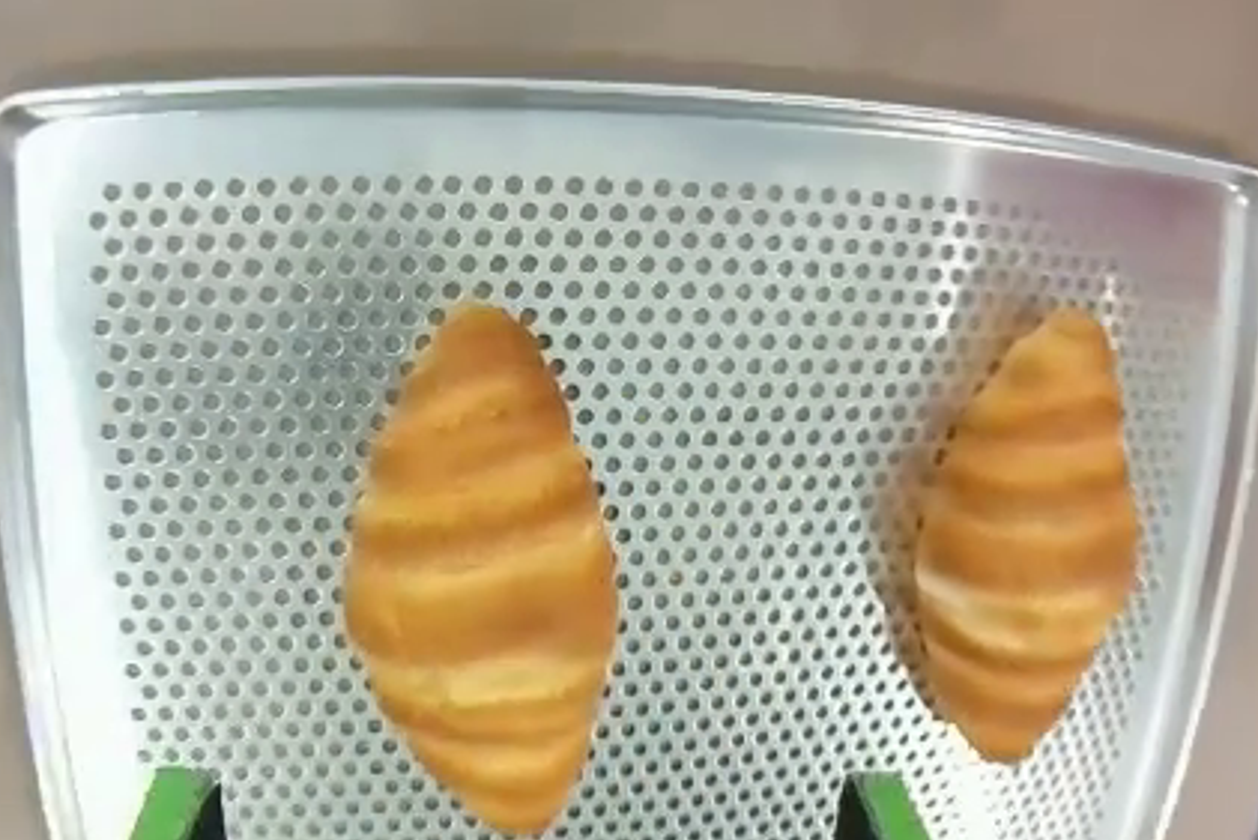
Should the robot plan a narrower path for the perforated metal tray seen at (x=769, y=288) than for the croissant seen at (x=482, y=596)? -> no
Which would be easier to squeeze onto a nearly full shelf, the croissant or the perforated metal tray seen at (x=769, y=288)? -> the croissant
